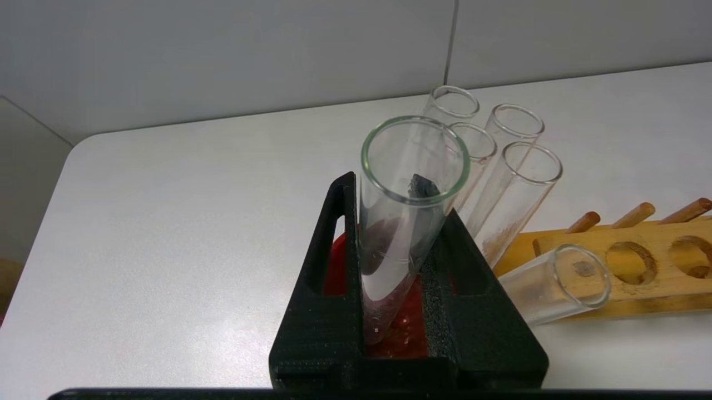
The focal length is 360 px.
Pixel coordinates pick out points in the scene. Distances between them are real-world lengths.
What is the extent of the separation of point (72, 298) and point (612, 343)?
0.421 m

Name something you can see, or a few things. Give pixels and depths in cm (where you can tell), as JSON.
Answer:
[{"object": "dark red cup", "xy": [403, 333]}, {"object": "slim clear test tube", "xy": [400, 233]}, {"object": "wooden tube rack", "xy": [639, 266], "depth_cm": 18.0}]

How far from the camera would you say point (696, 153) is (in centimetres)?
29.8

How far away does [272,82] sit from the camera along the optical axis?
1.123 feet

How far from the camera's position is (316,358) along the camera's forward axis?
0.068 m

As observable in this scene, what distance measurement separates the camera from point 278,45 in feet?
1.003

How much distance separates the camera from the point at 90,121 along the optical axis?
0.377 metres

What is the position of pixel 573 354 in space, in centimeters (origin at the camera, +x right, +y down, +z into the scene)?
(15.1, 10.7, 24.3)

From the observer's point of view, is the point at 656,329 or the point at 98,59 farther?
the point at 98,59

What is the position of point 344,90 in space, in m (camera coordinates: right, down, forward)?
(-0.008, -0.106, 0.355)

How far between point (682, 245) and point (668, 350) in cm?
10.5

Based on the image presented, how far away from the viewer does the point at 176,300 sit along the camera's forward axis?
0.292 m

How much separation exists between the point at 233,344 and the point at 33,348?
166mm

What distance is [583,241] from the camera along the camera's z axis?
183mm

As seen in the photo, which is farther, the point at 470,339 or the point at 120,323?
the point at 120,323

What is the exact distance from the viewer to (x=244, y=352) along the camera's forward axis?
0.876ft

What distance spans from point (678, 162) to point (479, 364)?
0.344m

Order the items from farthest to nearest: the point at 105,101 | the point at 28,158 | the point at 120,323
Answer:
the point at 28,158 → the point at 105,101 → the point at 120,323
